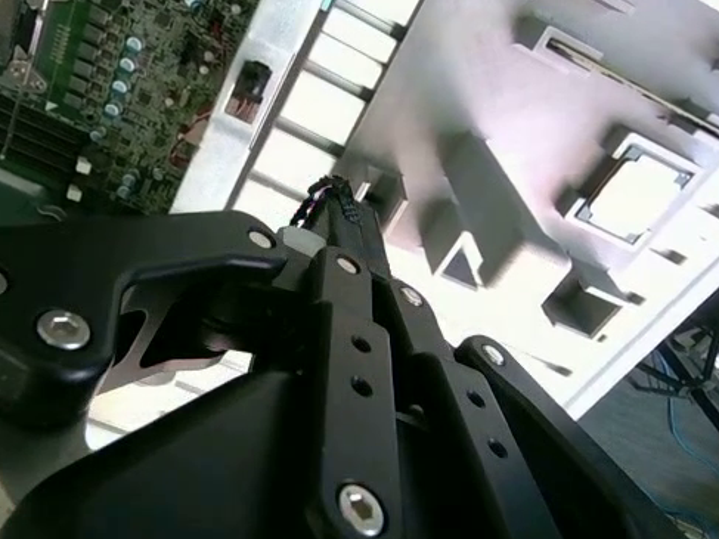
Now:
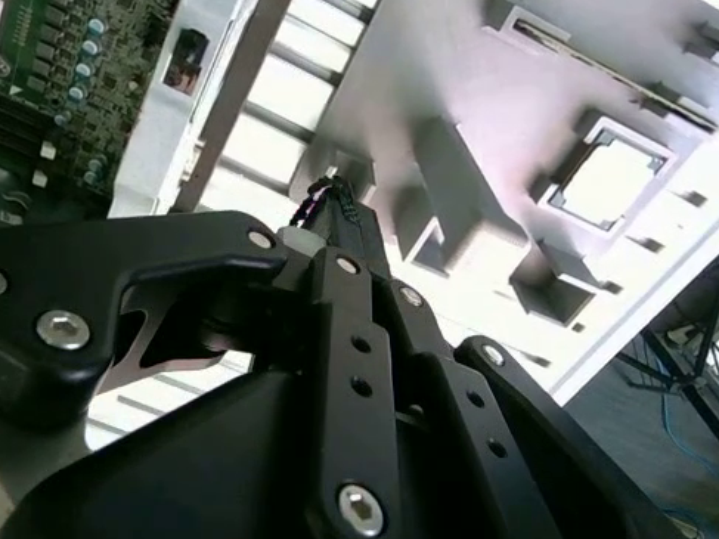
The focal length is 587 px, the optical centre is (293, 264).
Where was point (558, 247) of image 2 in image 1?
[584, 260]
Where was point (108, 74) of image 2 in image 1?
[143, 90]
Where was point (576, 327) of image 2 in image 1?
[601, 338]
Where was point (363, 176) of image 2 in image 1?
[394, 190]
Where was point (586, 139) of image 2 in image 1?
[614, 155]
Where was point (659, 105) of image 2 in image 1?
[687, 121]
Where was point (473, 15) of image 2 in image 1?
[505, 34]
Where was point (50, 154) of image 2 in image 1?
[85, 169]
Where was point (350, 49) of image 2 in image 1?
[382, 66]
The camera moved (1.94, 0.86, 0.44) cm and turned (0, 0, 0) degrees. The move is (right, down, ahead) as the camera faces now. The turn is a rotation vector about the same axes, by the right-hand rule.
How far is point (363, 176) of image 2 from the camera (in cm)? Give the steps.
Match in image 1: (394, 190)
Lens distortion: small
With the camera's turn undone = (394, 190) rotated by (0, 0, 0) degrees = (394, 190)
Shift in x = 394 - 363 = 31 px
Pixels from centre = 394 - 293 = 101 px
Depth = (focal length * move right - pixels from centre * move ahead) / shift = (587 * 1.94 - 101 * 0.44) / 31 = (1138.78 - 44.44) / 31 = 1094.34 / 31 = 35.3 cm
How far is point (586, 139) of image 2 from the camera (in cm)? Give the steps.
Match in image 1: (614, 155)
Lens distortion: small
With the camera's turn undone = (614, 155) rotated by (0, 0, 0) degrees = (614, 155)
Shift in x = 614 - 586 = 28 px
Pixels from centre = 614 - 293 = 321 px
Depth = (focal length * move right - pixels from centre * move ahead) / shift = (587 * 1.94 - 321 * 0.44) / 28 = (1138.78 - 141.24) / 28 = 997.54 / 28 = 35.6 cm
